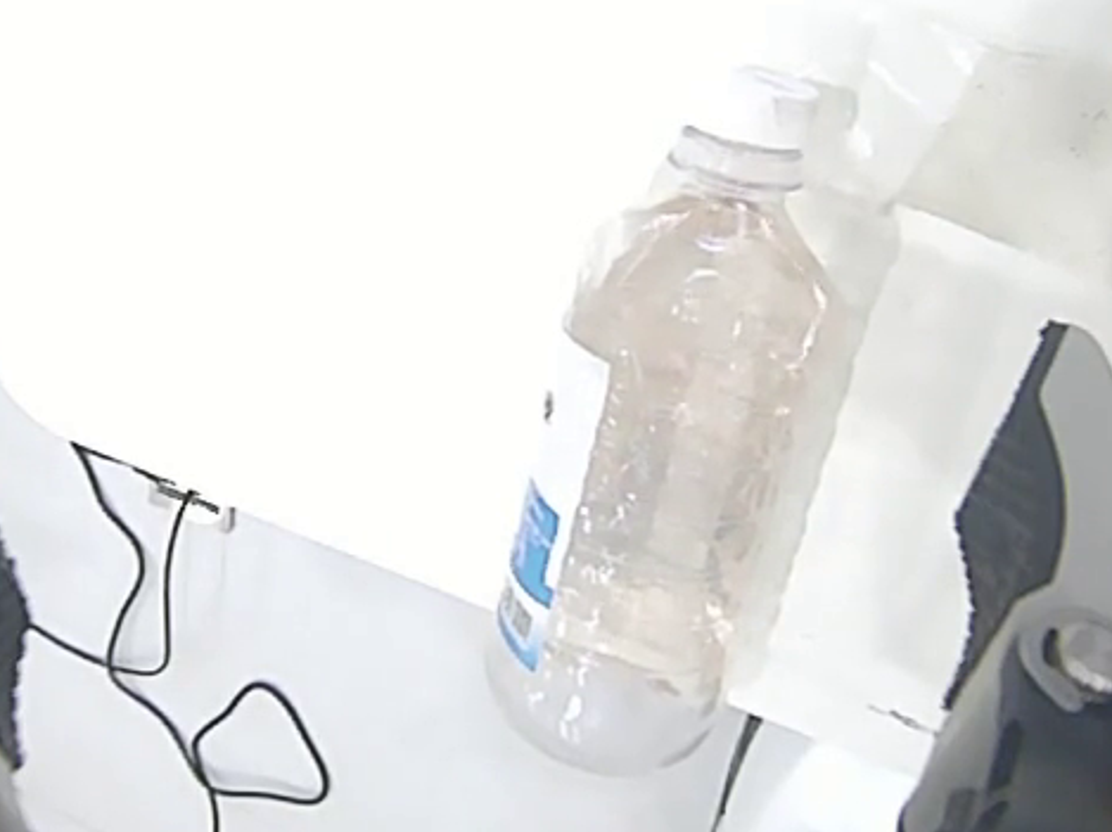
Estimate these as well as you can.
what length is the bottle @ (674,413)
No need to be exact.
19 centimeters

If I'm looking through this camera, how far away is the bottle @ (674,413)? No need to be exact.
28 centimeters

